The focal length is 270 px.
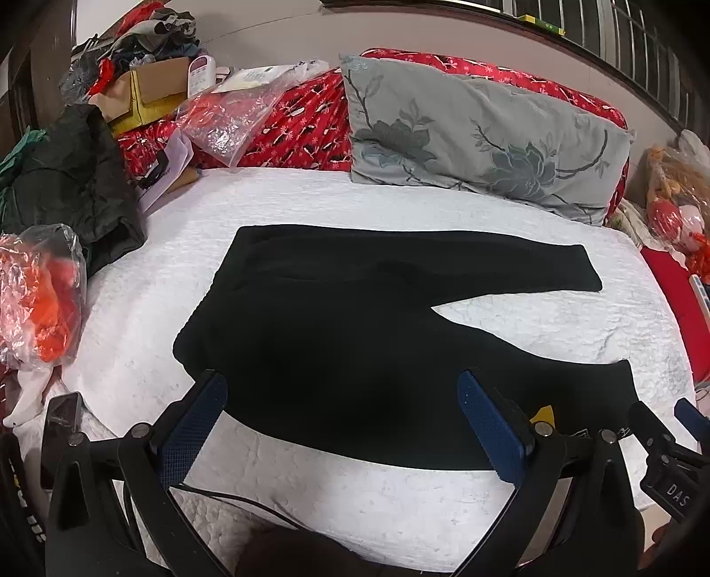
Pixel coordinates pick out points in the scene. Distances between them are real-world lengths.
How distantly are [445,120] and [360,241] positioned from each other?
0.977 ft

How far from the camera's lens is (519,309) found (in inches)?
10.78

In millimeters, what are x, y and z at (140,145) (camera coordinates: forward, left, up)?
(583, 633, 452)

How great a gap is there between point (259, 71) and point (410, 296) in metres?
0.739

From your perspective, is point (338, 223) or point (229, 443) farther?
point (338, 223)

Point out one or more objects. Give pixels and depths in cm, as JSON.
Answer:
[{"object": "red bolster", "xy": [293, 133], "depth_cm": 57.4}, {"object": "grey floral pillow", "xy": [479, 133], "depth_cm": 39.7}, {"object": "white quilted bed", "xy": [311, 209], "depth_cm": 42.7}]

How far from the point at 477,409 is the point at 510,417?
21 mm

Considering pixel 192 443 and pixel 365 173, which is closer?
pixel 192 443

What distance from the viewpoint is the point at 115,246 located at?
14.58 inches

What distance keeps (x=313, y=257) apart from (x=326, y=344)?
11.8 centimetres

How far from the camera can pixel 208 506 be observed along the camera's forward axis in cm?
16.9

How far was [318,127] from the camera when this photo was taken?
55.4 centimetres

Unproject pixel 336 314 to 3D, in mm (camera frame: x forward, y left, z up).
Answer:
(260, 8, -23)

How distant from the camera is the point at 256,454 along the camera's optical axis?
0.626 ft

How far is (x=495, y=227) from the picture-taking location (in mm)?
389

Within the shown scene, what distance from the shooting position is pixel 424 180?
50.2 cm

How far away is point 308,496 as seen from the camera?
0.559 ft

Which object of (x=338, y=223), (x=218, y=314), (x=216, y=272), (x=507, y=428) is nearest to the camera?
(x=507, y=428)
